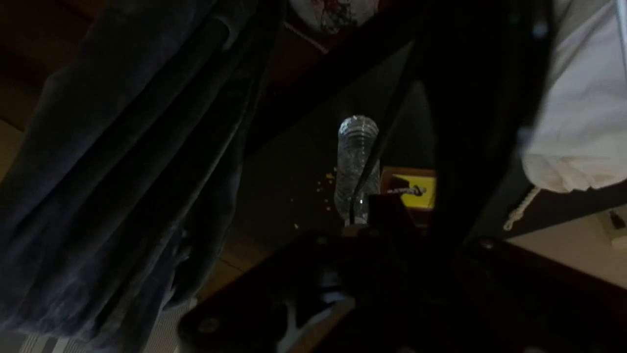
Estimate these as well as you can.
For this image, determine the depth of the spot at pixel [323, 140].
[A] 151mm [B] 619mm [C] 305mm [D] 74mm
B

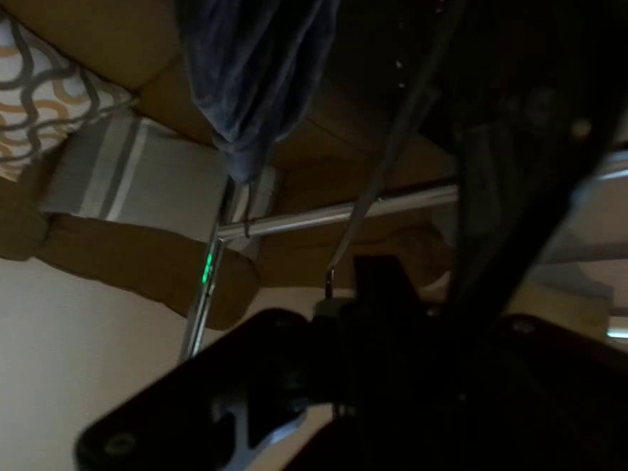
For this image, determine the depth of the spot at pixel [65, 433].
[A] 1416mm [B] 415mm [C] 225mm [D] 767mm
A

